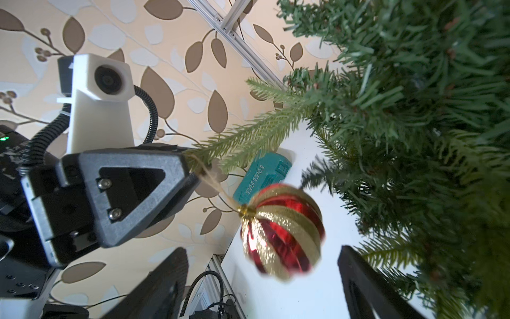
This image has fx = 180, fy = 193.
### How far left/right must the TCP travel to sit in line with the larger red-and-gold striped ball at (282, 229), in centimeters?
right: 1.7 cm

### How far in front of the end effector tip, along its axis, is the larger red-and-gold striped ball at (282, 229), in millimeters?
32 mm

